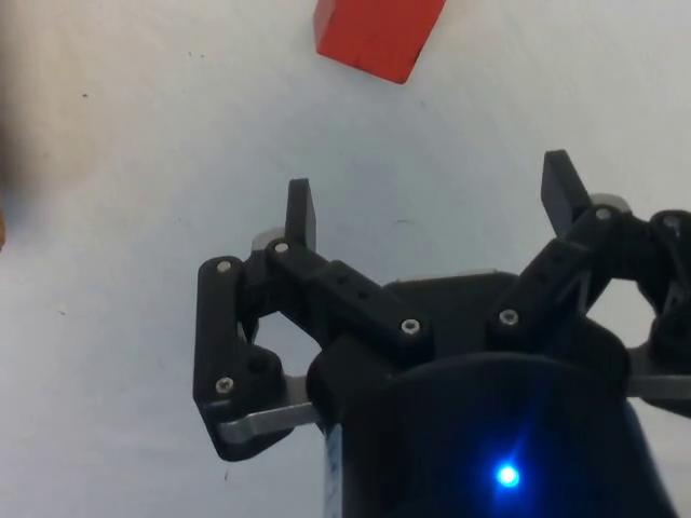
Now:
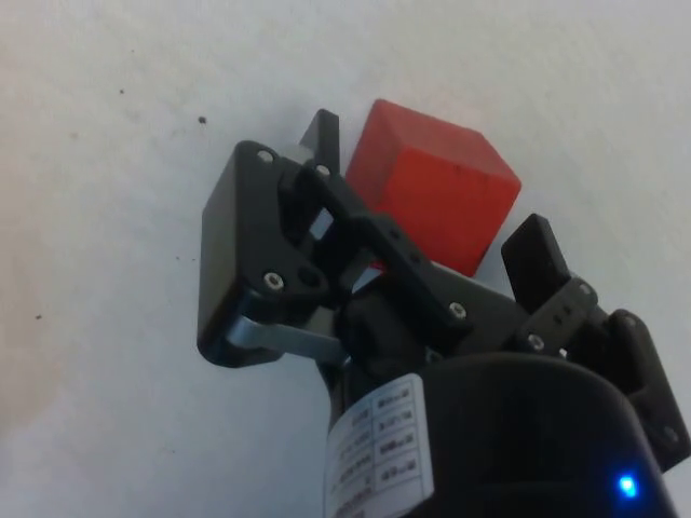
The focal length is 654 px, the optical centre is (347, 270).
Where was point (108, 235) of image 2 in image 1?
[137, 30]
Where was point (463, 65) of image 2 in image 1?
out of view
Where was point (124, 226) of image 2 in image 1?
[150, 23]
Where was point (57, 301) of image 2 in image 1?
[99, 84]
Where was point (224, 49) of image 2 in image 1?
out of view
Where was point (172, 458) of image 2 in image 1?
[185, 229]
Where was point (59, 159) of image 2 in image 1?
out of view
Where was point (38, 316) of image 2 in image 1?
[84, 95]
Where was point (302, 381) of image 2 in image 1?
[287, 173]
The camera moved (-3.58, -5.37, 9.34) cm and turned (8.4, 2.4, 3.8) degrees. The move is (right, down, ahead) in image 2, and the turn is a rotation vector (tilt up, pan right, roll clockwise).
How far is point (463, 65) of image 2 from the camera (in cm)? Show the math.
In image 1: out of view, so can't triangulate
Estimated depth: about 26.0 cm
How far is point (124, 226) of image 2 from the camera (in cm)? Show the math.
In image 1: (150, 23)
Lens distortion: small
Corrected for the turn = (150, 23) rotated by (-8.4, -2.4, -3.8) degrees = (116, 139)
Shift in y = 139 - 226 = -87 px
Pixels from centre = 139 - 270 = -131 px
Depth = (focal length * move down - pixels from centre * move ahead) / shift = (654 * (-5.37) - (-131) * 9.34) / (-87) = (-3511.98 - (-1223.54)) / (-87) = -2288.44 / (-87) = 26.3 cm
